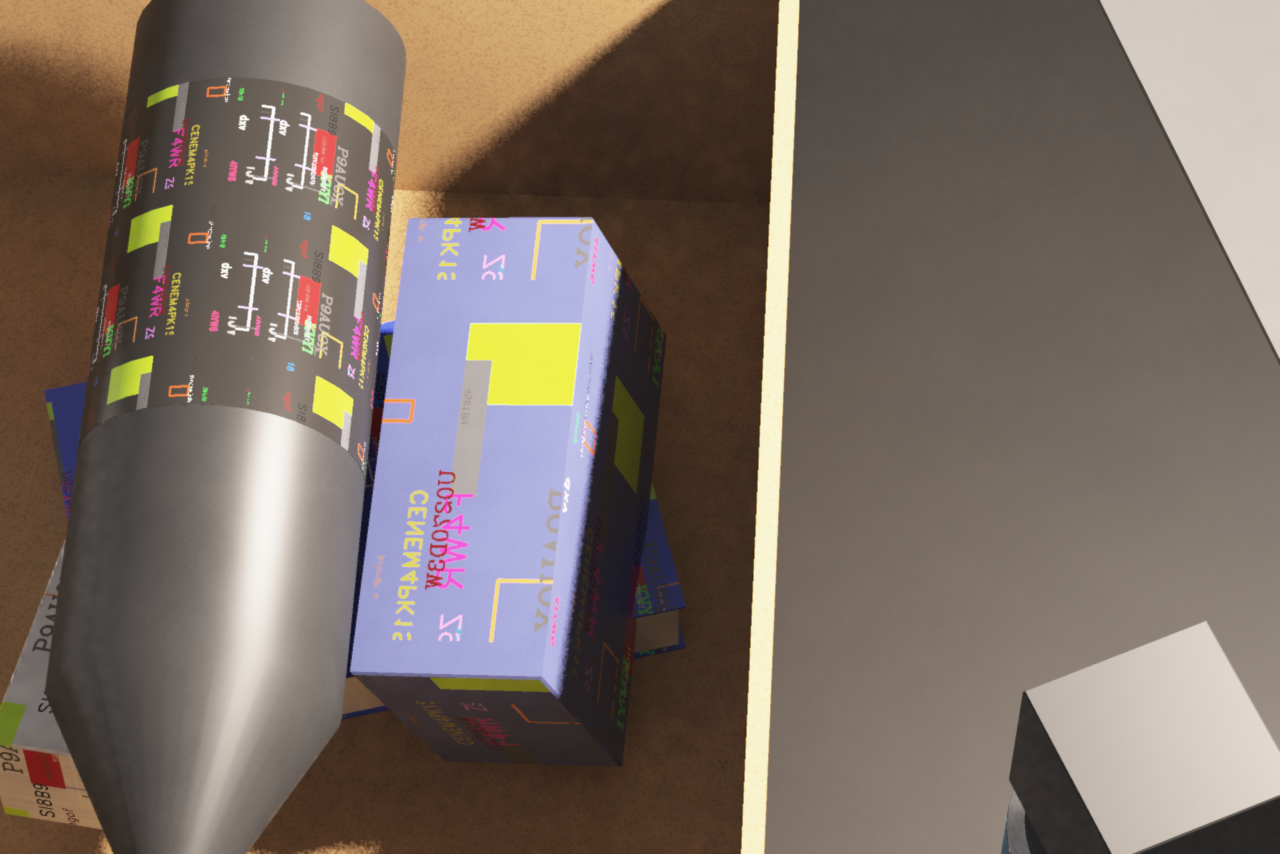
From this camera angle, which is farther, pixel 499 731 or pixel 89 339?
pixel 89 339

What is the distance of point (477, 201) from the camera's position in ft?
4.523

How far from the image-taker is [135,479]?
1.144 m

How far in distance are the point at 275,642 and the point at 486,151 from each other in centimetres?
28.7

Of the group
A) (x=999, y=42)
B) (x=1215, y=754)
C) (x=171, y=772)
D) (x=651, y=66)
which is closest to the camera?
(x=1215, y=754)

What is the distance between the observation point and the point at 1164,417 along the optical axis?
4.372 ft

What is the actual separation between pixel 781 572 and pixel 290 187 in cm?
22.6

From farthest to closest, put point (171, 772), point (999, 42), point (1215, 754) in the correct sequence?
point (999, 42) → point (171, 772) → point (1215, 754)

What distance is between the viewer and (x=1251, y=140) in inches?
92.98

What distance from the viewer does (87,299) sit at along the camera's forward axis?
1.359 m

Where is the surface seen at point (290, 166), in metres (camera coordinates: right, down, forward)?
(-0.107, -0.080, 1.194)

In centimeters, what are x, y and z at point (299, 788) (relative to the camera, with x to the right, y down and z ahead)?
(-11.0, 11.7, 126.0)

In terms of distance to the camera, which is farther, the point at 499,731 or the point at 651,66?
the point at 651,66

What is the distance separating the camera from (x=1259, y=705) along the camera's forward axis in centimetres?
127.5

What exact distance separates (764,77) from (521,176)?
106mm

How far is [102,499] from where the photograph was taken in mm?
1149

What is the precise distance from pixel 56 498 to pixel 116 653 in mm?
208

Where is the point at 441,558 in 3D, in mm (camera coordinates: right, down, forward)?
(-60, 40, 1181)

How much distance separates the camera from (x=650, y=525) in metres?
1.276

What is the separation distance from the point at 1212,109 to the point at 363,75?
1.232m

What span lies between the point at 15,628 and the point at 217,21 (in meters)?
0.221

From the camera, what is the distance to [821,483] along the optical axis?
1.321 metres

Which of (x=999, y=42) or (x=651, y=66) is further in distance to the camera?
(x=999, y=42)
